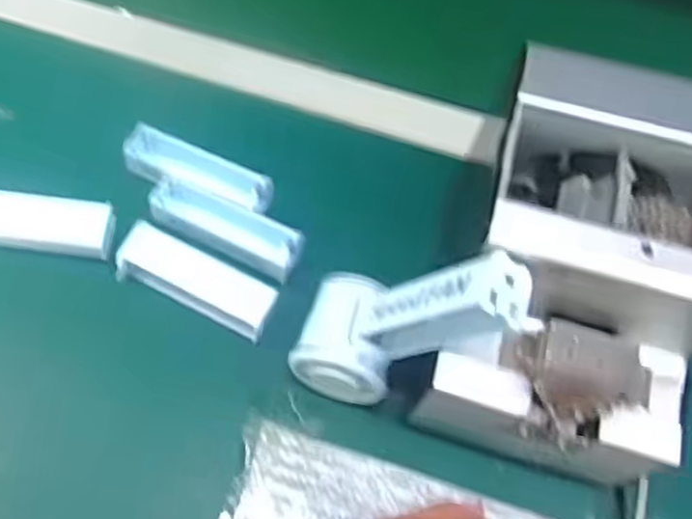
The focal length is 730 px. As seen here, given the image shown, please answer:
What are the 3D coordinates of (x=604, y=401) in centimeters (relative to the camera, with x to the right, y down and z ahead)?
(12.3, 6.9, 38.1)

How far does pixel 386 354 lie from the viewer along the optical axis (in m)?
0.422

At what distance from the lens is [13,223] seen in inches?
17.86

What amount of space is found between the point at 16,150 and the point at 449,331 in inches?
13.90

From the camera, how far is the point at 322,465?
43.4 cm

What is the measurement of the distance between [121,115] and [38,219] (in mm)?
124

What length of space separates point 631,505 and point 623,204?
18.2 cm

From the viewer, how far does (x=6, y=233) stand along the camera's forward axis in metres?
0.453

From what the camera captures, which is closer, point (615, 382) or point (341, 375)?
point (615, 382)

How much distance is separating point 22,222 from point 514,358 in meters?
0.311

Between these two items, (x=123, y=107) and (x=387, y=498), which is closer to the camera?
(x=387, y=498)

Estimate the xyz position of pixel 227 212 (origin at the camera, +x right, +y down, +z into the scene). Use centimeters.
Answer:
(-7.7, -3.1, 47.3)

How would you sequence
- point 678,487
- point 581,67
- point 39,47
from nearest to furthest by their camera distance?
point 581,67, point 39,47, point 678,487

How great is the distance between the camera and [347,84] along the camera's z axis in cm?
55.1

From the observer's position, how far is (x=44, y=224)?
0.459 meters

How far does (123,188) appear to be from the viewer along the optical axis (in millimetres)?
553

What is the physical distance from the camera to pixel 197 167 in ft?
1.607

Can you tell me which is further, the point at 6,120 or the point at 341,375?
the point at 6,120

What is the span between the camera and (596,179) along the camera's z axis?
410mm

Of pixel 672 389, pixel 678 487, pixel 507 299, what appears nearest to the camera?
pixel 507 299

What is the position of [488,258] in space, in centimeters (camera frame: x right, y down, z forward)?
(6.4, -0.1, 35.1)

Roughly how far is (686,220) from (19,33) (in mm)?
460

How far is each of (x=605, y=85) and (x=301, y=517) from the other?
298 millimetres
